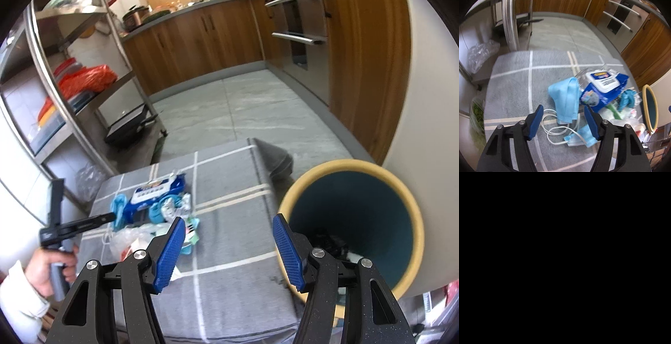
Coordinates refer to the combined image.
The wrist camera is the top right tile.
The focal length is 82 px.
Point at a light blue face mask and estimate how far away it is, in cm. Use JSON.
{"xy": [566, 97], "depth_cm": 12.7}
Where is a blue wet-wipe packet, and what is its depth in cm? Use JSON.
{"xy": [603, 88], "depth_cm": 14.5}
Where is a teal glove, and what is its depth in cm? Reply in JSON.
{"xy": [626, 99], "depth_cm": 14.2}
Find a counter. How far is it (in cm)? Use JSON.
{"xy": [512, 84], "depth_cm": 16.0}
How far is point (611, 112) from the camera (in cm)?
15.7
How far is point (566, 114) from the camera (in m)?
0.127
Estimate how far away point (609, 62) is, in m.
0.280
